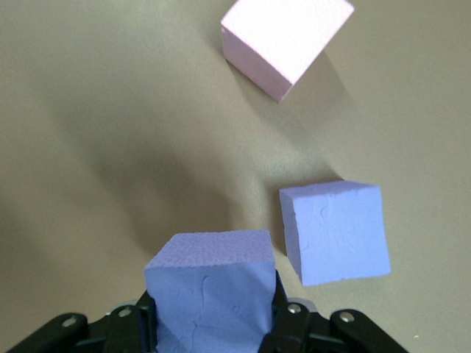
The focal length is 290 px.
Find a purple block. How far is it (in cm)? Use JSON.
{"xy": [210, 281], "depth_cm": 12.1}
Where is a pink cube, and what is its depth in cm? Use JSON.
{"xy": [274, 38], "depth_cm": 17.5}
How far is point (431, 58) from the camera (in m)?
0.24
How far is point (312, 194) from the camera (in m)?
0.19
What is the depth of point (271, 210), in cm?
24.1
